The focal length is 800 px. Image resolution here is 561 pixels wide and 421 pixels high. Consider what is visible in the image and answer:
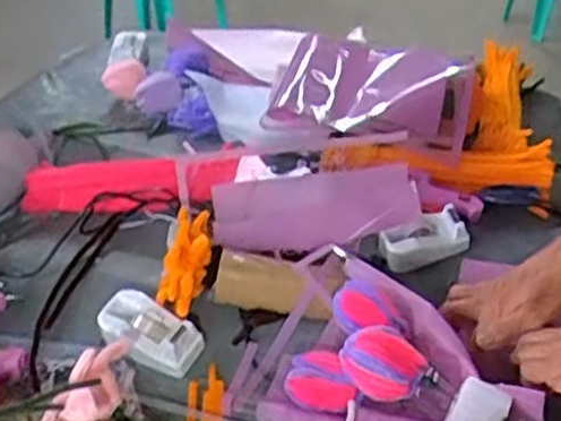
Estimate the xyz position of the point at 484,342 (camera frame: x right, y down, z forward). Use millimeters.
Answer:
(194, 125, 751)

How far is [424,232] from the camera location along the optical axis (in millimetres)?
900

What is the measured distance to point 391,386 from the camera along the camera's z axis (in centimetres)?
69.3

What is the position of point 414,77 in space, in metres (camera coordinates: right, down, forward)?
(0.198, -0.196, 1.169)

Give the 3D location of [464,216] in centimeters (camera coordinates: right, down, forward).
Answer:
(22.0, 0.7, 94.6)

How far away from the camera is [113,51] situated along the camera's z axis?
129.8 centimetres

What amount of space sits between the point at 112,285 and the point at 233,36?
67.2 centimetres

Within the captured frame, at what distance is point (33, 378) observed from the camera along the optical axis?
77.5 cm

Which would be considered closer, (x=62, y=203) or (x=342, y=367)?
(x=342, y=367)

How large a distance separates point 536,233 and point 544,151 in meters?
0.129

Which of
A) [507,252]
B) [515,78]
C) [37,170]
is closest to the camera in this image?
[507,252]

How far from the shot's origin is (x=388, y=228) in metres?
0.909

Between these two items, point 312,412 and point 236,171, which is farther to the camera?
point 236,171

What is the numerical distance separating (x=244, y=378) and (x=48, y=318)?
223mm

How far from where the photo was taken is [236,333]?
0.835 metres

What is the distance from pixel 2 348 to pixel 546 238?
61.2cm

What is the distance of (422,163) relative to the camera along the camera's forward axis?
1007 millimetres

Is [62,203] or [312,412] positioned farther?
[62,203]

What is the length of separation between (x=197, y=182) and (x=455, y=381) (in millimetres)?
379

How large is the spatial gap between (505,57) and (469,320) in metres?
0.576

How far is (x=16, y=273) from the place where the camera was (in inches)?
35.19

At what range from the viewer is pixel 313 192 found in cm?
89.1

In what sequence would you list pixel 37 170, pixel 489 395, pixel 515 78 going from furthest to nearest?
pixel 515 78 → pixel 37 170 → pixel 489 395
